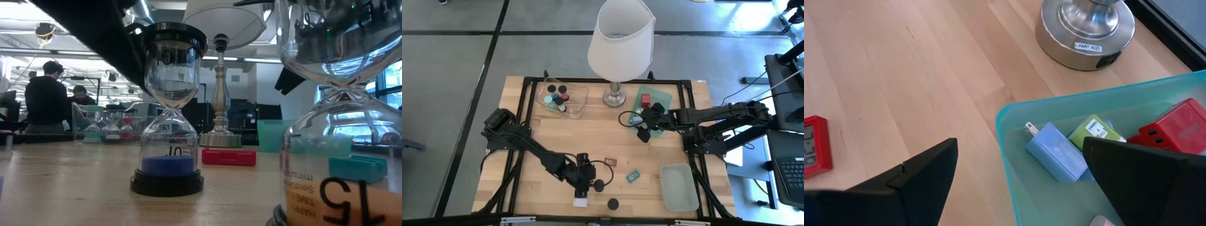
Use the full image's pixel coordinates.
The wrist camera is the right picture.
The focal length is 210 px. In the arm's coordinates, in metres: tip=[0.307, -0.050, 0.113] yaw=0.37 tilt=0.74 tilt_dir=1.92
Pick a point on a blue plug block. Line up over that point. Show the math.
Blue plug block: at (1058, 151)
Where the gripper would land: (1012, 171)
Error right in the picture: about 0.042 m
Error up in the picture: about 0.014 m
Picture right, in the arm's axes = (cos(yaw), sin(yaw)) = (cos(0.37), sin(0.37)) = (0.932, 0.362)
Picture up, in the arm's axes = (-sin(yaw), cos(yaw)) = (-0.362, 0.932)
Move = error right * picture right + error up * picture up = 0.042 * (0.932, 0.362) + 0.014 * (-0.362, 0.932) = (0.034, 0.028) m
Target = tip + move = (0.307, -0.050) + (0.034, 0.028) = (0.341, -0.022) m
Length of the move = sqrt(0.034^2 + 0.028^2) = 0.044 m
Lined up to begin with (within 0.02 m)? 0.044 >= 0.02, so no
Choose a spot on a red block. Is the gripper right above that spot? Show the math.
Red block: at (1174, 129)
Where the gripper would land: (1012, 171)
Error right in the picture: about 0.155 m
Error up in the picture: about 0.034 m
Picture right, in the arm's axes = (cos(yaw), sin(yaw)) = (cos(0.37), sin(0.37)) = (0.932, 0.362)
Picture up, in the arm's axes = (-sin(yaw), cos(yaw)) = (-0.362, 0.932)
Move = error right * picture right + error up * picture up = 0.155 * (0.932, 0.362) + 0.034 * (-0.362, 0.932) = (0.132, 0.088) m
Target = tip + move = (0.307, -0.050) + (0.132, 0.088) = (0.439, 0.038) m
Length of the move = sqrt(0.132^2 + 0.088^2) = 0.159 m
Lined up (within 0.02 m)? 0.159 >= 0.02, so no
